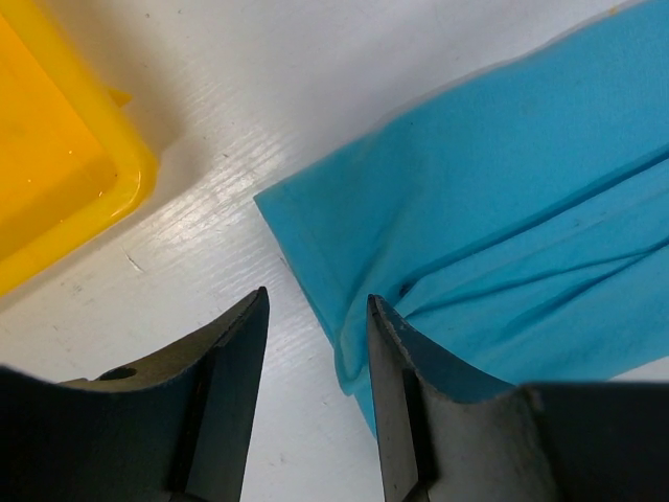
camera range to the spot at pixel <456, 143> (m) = 0.222
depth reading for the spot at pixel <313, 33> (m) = 0.209
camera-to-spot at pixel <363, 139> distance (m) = 0.222
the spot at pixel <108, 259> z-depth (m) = 0.231
